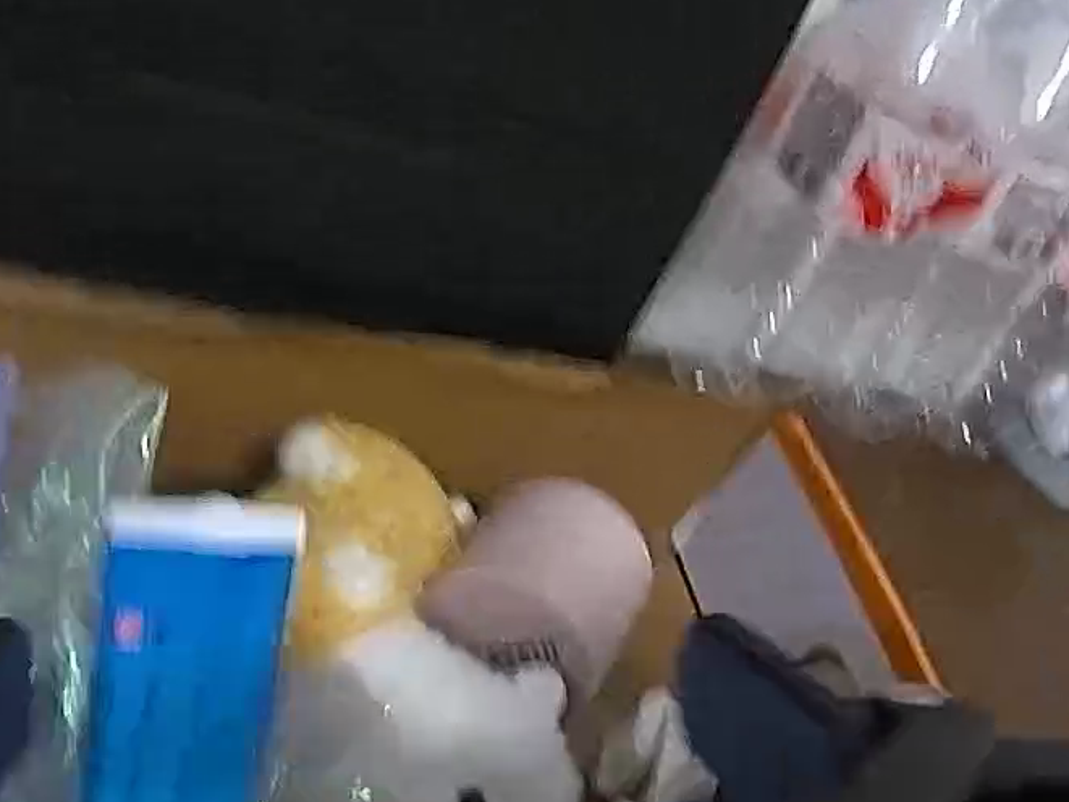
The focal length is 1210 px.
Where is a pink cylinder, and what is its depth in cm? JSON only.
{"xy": [561, 560], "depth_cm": 32.0}
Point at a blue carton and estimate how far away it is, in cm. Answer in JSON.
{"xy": [190, 734], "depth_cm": 24.6}
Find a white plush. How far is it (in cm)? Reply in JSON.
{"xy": [469, 734], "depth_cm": 27.3}
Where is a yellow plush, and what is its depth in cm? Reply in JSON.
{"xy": [374, 524], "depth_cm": 30.9}
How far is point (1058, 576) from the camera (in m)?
0.493
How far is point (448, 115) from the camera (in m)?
0.318
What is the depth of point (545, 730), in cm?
28.4
